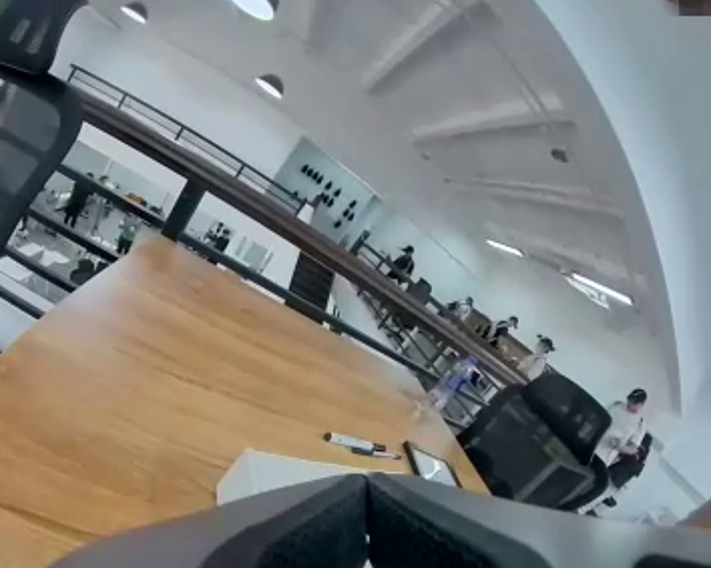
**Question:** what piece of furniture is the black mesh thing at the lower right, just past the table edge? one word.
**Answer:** chair

**Question:** What's the camera depth reading for point 547,113 in centimeters?
**Answer:** 294 cm

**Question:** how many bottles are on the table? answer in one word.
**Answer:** one

**Question:** Seen from the camera, which is farther off, point 396,426 or the spot located at 354,444?
**Answer:** Point 396,426

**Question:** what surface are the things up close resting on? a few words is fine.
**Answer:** a light wooden table

**Question:** Camera-to-point 268,79 range in centimeters?
**Answer:** 455 cm

**Question:** Estimate how far from the lens point 533,400 is. Use centimeters.
**Answer:** 93 cm

